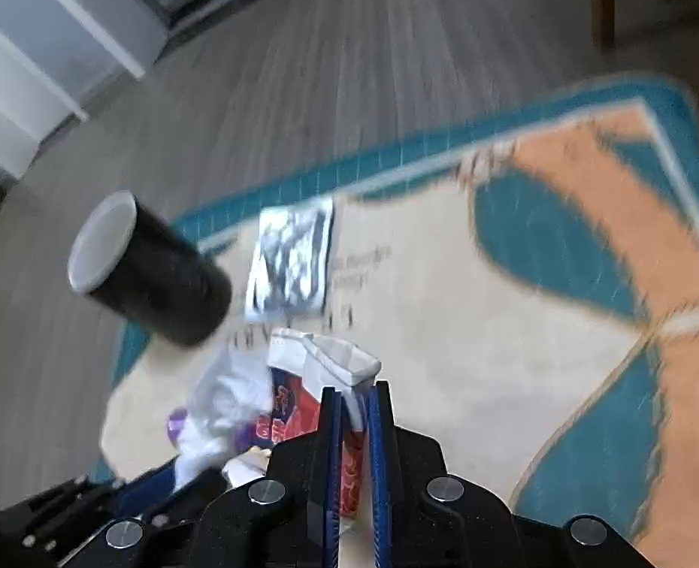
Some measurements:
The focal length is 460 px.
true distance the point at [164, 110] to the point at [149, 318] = 121.9 cm
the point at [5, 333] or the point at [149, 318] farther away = the point at [5, 333]
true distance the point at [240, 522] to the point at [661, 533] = 20.7 cm
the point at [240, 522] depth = 6.6 cm
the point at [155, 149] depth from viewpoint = 118.2 cm
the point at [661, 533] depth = 16.0 cm
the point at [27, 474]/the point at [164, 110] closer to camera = the point at [27, 474]
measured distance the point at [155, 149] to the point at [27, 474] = 91.7 cm
